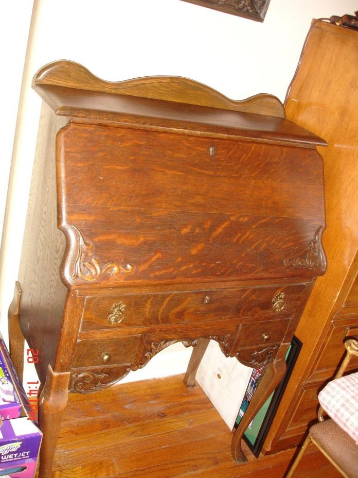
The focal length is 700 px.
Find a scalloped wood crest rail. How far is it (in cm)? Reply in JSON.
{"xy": [154, 88], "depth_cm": 213.1}
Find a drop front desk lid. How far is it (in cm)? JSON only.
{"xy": [181, 182], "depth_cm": 185.6}
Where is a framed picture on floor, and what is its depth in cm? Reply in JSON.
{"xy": [270, 404], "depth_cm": 242.4}
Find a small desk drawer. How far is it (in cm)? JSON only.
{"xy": [189, 306], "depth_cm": 193.9}
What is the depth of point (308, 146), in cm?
208.5
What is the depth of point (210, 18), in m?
2.180
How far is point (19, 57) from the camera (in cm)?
188.1
